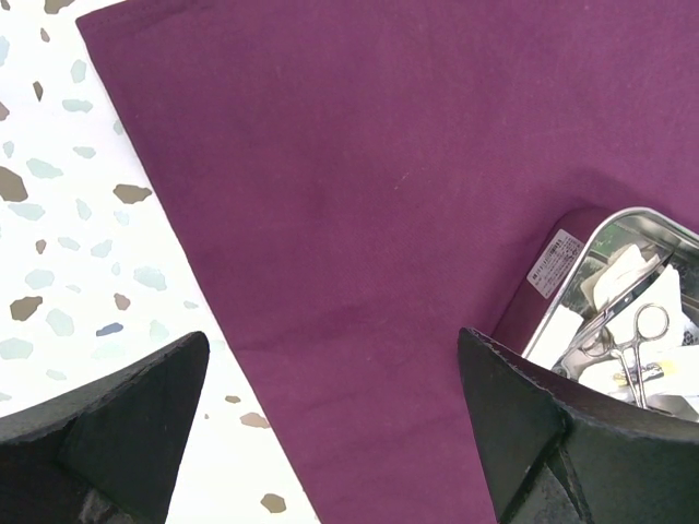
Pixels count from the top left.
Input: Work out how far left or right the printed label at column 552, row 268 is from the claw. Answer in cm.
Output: Right by 13.1cm
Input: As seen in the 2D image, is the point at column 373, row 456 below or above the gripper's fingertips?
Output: Below
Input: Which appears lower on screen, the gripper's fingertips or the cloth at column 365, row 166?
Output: The gripper's fingertips
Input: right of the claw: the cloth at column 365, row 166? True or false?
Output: True
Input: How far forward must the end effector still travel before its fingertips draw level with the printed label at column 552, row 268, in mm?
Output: 93mm
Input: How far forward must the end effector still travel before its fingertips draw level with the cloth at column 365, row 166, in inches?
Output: 5.1in
